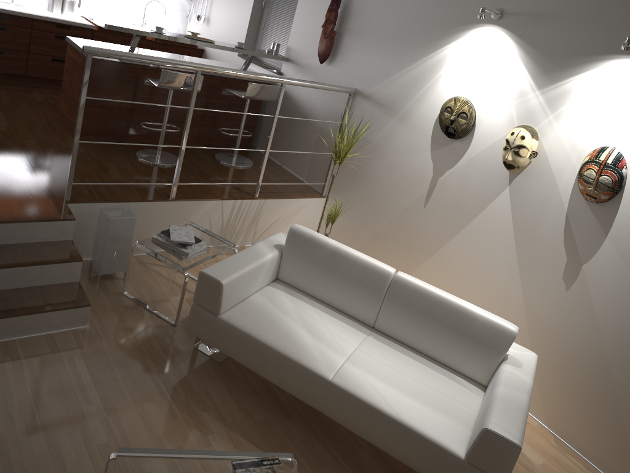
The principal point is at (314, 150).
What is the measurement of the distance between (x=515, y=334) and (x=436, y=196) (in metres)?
1.35

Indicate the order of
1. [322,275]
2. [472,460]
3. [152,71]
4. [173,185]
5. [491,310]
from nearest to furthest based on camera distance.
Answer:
[472,460] → [322,275] → [491,310] → [173,185] → [152,71]

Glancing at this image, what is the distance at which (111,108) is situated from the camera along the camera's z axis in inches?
191

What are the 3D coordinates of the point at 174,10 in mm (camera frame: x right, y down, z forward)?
(-1895, -1886, 7262)

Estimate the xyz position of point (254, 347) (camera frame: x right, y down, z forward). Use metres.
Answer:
(-0.32, 1.04, 2.84)

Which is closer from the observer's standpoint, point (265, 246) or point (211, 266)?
point (211, 266)

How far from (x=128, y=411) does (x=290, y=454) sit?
2.84 ft

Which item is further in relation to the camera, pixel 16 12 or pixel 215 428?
pixel 16 12

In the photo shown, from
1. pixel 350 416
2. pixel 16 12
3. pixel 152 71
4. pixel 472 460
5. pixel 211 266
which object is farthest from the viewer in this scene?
pixel 16 12

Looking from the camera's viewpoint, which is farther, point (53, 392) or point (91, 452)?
point (53, 392)

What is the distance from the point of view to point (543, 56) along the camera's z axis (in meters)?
3.47

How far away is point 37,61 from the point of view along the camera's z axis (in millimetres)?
5912

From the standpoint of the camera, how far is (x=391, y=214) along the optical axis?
442cm

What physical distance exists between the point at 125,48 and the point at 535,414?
15.0 feet

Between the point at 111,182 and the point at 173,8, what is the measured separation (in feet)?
12.6

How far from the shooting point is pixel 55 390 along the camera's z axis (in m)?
2.65

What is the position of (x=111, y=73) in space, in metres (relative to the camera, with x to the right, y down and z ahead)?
(-1.79, -0.67, 4.74)

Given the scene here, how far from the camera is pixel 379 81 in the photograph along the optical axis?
459 centimetres

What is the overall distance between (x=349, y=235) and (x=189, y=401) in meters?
2.27

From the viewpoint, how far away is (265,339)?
284 centimetres

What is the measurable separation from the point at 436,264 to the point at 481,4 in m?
1.93

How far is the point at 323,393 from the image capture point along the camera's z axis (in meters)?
2.68

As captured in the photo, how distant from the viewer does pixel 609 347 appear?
10.2ft
